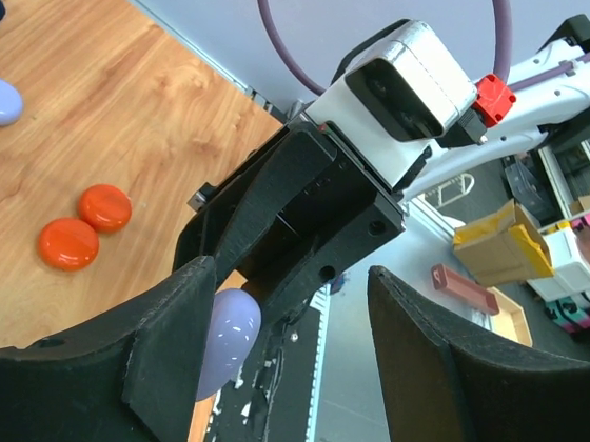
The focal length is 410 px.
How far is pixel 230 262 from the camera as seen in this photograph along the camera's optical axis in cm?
18.3

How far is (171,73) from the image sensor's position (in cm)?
56.3

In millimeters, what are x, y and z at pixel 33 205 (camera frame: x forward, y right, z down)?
(364, -236, -14)

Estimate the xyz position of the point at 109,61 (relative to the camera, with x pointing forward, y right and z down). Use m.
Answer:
(0.499, -0.230, -0.197)

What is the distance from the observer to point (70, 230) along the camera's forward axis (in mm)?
358

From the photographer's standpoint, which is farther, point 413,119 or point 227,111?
point 227,111

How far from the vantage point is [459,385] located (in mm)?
64

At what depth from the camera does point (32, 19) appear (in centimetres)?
45.1

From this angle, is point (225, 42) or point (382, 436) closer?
point (382, 436)

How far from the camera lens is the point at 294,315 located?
50.2cm

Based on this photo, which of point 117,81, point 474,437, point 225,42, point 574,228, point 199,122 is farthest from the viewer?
point 574,228

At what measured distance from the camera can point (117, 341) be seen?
7.2cm

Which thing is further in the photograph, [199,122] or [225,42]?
[225,42]

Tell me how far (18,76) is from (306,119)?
37.0 cm

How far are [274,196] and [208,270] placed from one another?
6.0cm

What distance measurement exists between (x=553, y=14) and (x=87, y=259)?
27.15 inches

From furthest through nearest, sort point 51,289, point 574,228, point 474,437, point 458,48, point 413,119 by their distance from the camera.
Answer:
point 574,228
point 458,48
point 51,289
point 413,119
point 474,437

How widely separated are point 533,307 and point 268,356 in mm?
3716

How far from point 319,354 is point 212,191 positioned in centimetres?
33.9

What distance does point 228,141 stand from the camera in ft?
1.904

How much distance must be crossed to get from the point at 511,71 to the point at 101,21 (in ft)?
1.592

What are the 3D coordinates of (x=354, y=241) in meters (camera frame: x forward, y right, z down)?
(0.195, 0.028, 0.010)

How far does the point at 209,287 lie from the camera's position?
0.138m
